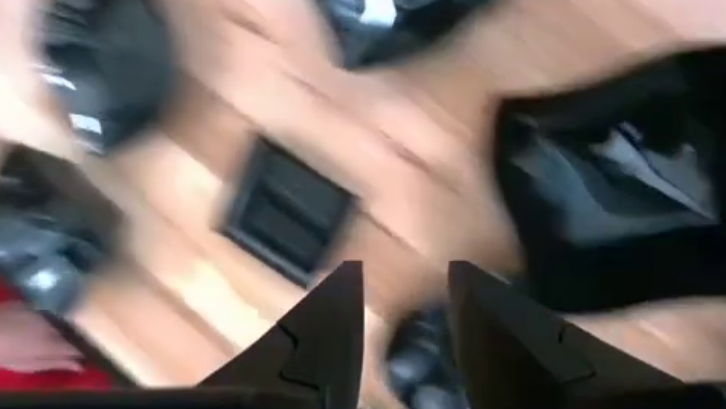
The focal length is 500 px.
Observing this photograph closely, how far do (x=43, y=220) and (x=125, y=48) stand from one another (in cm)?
11.5

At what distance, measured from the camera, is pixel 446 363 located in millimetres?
243

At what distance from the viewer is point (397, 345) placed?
252mm

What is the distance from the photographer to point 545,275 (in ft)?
0.675

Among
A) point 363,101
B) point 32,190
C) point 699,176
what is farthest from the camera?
point 32,190

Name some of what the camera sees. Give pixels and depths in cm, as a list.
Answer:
- square plate (645, 180): 17.7 cm

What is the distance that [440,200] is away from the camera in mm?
227

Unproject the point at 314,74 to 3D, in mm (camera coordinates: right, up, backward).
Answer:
(-22, 60, -227)

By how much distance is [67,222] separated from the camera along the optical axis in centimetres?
28.2

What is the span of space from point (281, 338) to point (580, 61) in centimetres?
16.6

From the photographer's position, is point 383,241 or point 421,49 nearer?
point 421,49

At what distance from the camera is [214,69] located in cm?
24.6

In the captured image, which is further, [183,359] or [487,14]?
[183,359]

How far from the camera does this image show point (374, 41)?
7.33 inches

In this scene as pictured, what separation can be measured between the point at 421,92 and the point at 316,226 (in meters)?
0.083

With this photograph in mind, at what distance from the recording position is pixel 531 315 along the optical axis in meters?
0.077

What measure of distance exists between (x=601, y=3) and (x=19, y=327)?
0.425 metres

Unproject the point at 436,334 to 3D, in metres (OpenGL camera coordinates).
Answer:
(0.036, -0.063, -0.241)
